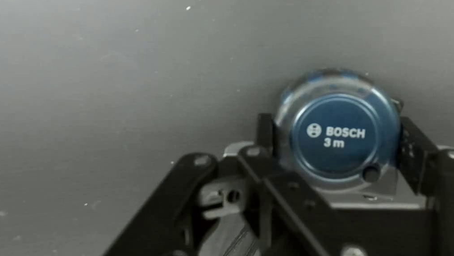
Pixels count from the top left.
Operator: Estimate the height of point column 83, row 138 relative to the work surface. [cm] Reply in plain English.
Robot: Point column 83, row 138 is 0.0 cm above the work surface.
